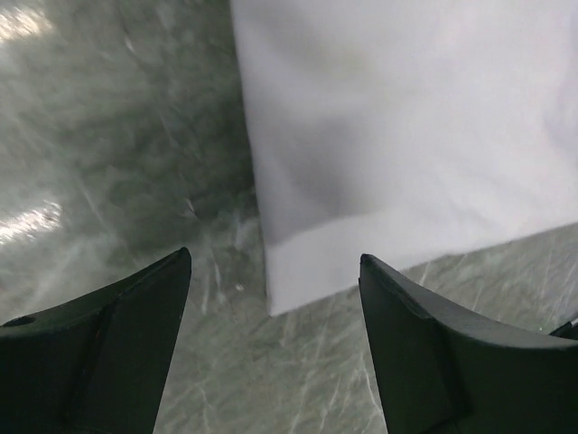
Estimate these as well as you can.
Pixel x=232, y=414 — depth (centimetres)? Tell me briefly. Pixel x=232, y=414 lies at roughly 23.2 cm from the camera.
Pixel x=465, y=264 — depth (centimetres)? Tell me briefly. Pixel x=465, y=264 lies at roughly 27.0 cm from the camera.
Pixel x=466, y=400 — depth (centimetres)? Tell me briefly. Pixel x=466, y=400 lies at roughly 6.2 cm from the camera.
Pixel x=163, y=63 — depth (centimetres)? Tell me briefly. Pixel x=163, y=63 lies at roughly 13.0 cm from the camera.
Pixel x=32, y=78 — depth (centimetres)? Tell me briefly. Pixel x=32, y=78 lies at roughly 11.6 cm from the camera.
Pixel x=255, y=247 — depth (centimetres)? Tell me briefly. Pixel x=255, y=247 lies at roughly 18.2 cm from the camera.
